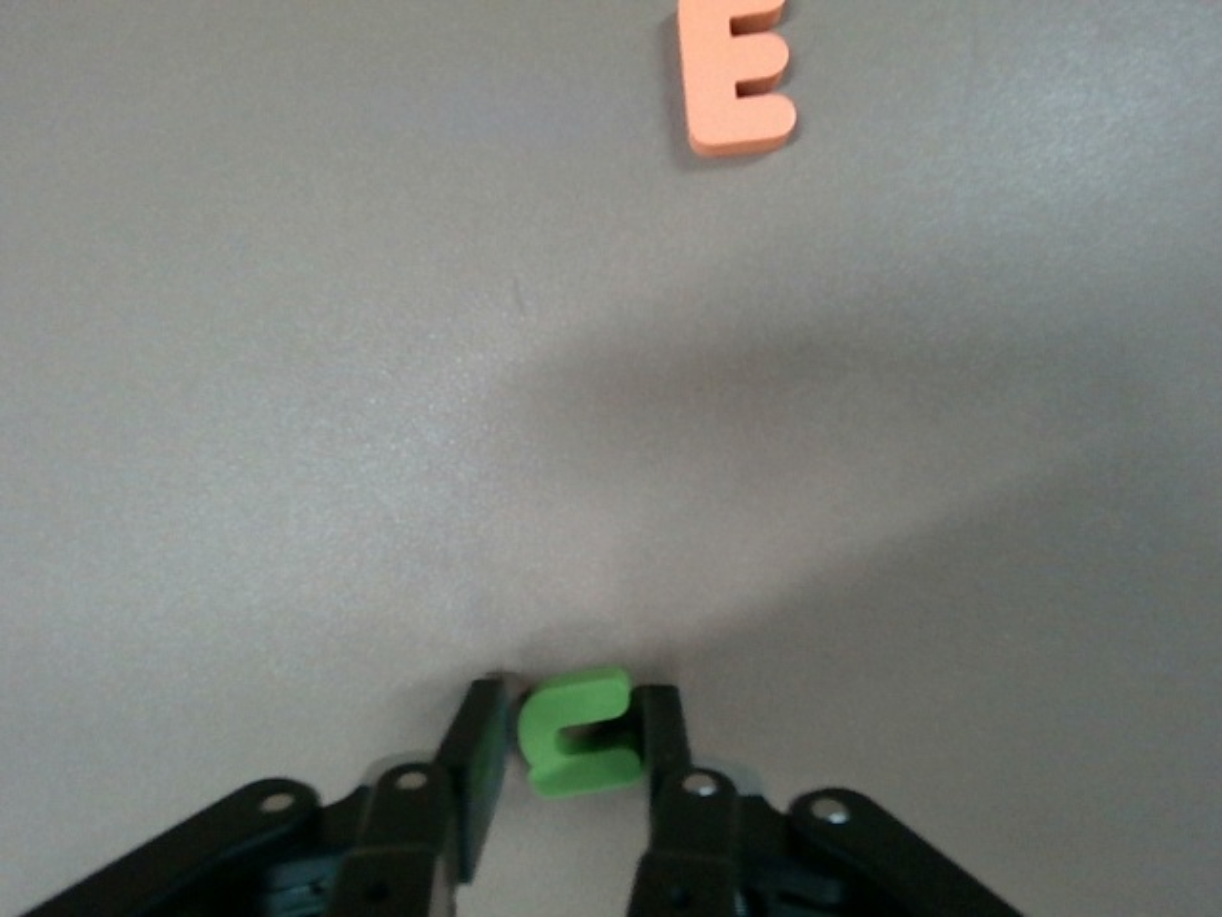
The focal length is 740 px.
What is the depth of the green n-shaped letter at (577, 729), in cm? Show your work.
True size: about 2.4 cm
Endpoints: (569, 674), (586, 791)
Size in the image = sqrt((586 - 569)^2 + (791 - 674)^2) = 118 px
Distance from the camera = focal length * true size / size in the image = 740 * 2.4 / 118 = 15.1 cm
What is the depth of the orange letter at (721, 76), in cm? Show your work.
True size: about 1.8 cm
Endpoints: (684, 80), (781, 70)
Size in the image = sqrt((781 - 684)^2 + (80 - 70)^2) = 98 px
Distance from the camera = focal length * true size / size in the image = 740 * 1.8 / 98 = 13.6 cm
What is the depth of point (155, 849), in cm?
9.9
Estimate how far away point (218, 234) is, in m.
0.155
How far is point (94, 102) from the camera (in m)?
0.155
